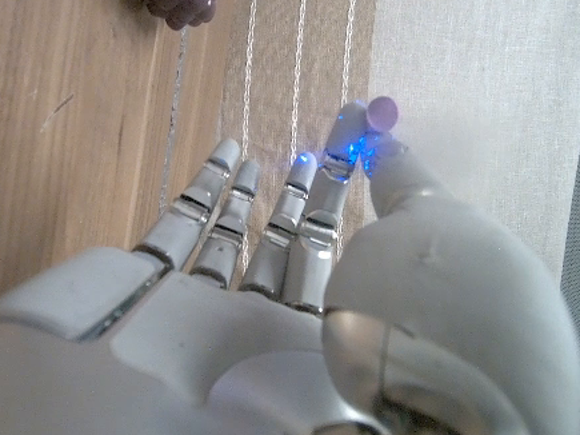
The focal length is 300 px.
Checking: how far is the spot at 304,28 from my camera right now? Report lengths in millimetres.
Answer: approximately 672 millimetres
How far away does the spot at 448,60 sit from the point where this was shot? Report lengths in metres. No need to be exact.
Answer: approximately 0.69 metres
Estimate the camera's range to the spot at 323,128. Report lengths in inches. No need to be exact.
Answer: approximately 26 inches
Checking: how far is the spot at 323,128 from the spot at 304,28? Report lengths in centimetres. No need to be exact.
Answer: approximately 21 centimetres
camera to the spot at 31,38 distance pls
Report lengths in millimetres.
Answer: approximately 156 millimetres
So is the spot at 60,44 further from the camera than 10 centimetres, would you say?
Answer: yes
